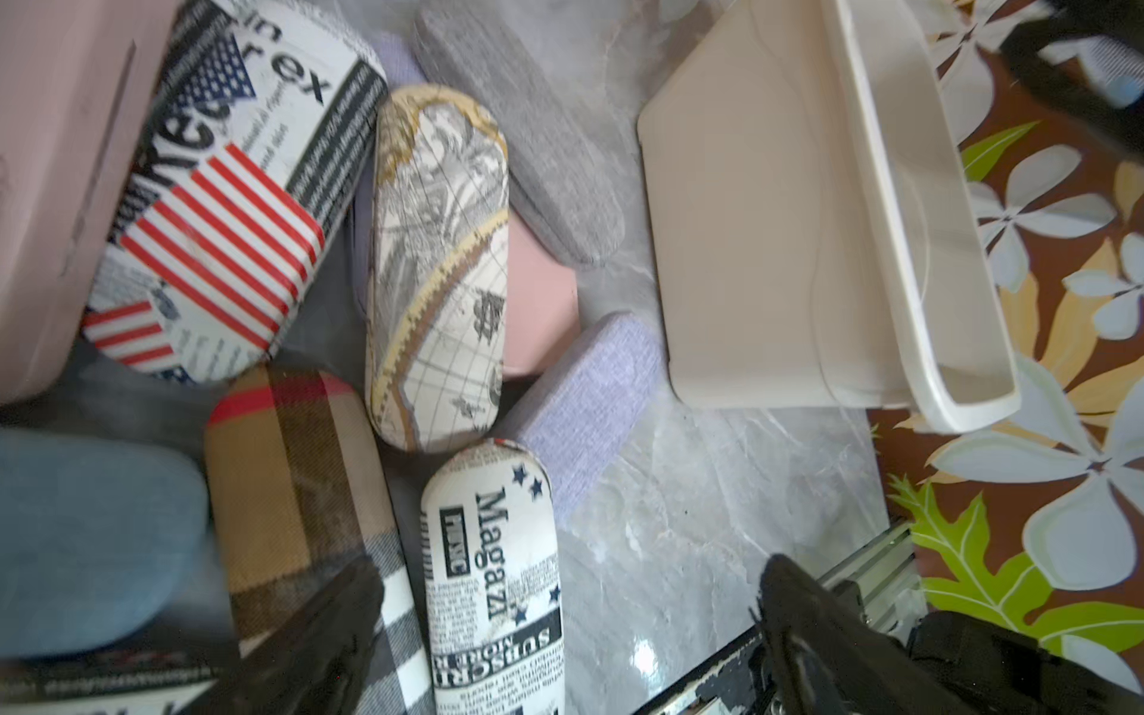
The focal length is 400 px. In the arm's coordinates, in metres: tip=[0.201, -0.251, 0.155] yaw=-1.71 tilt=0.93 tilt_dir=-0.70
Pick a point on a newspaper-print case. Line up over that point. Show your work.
Newspaper-print case: at (492, 576)
Spot straight below the gripper: (446, 537)
Error right in the image ≈ 0.021 m
Error up in the image ≈ -0.015 m
Image right, in the arm's axes = (cos(yaw), sin(yaw)) = (cos(-1.71), sin(-1.71)) = (-0.139, -0.990)
Image up, in the arm's axes = (-sin(yaw), cos(yaw)) = (0.990, -0.139)
Move = error right * image right + error up * image up = 0.021 * (-0.139, -0.990) + (-0.015) * (0.990, -0.139) = (-0.018, -0.019) m
New position = tip + move = (0.201, -0.251) + (-0.018, -0.019) = (0.183, -0.270) m
Length of the move = sqrt((-0.018)^2 + (-0.019)^2) = 0.026 m
Lined up before moving (within 0.02 m)? 0.026 >= 0.02, so no
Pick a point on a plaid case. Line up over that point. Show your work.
Plaid case: at (297, 484)
Spot straight below the gripper: (446, 537)
Error right in the image ≈ -0.051 m
Error up in the image ≈ 0.020 m
Image right, in the arm's axes = (cos(yaw), sin(yaw)) = (cos(-1.71), sin(-1.71)) = (-0.139, -0.990)
Image up, in the arm's axes = (-sin(yaw), cos(yaw)) = (0.990, -0.139)
Move = error right * image right + error up * image up = -0.051 * (-0.139, -0.990) + 0.020 * (0.990, -0.139) = (0.027, 0.048) m
New position = tip + move = (0.201, -0.251) + (0.027, 0.048) = (0.228, -0.203) m
Length of the move = sqrt(0.027^2 + 0.048^2) = 0.055 m
Lined up before moving (within 0.02 m)? 0.055 >= 0.02, so no
